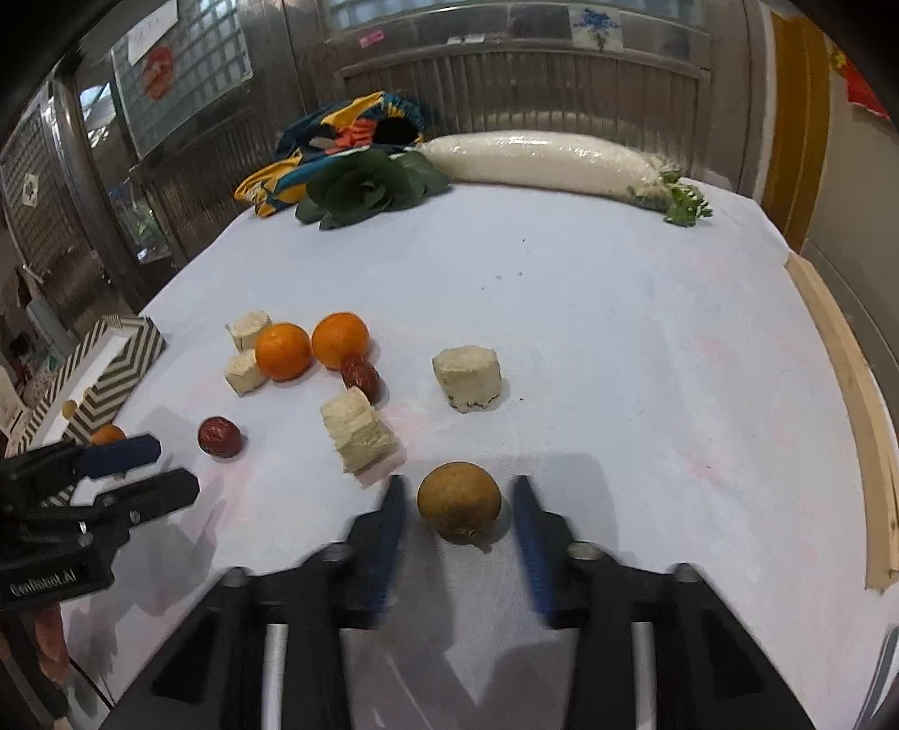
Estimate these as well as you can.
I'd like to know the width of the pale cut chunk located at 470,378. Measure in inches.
1.0 in or so.

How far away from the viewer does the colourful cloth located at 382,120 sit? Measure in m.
It's 0.402 m away.

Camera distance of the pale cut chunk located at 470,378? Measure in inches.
5.7 in from the camera.

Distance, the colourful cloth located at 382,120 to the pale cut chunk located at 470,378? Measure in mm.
It's about 509 mm.

